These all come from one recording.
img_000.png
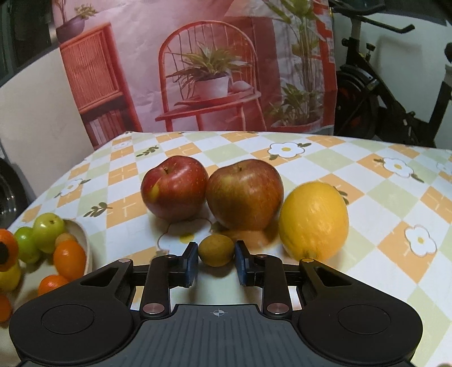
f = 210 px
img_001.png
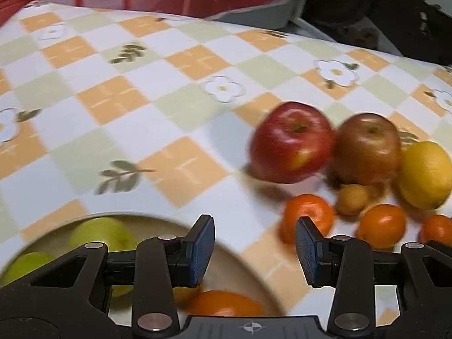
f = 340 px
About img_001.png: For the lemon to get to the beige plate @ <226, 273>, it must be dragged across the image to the left.
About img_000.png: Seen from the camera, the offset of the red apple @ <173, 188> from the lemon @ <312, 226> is 97 mm to the left, 26 mm up and 54 mm forward.
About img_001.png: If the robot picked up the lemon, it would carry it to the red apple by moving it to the left in the frame.
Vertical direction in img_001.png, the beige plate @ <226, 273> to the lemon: up.
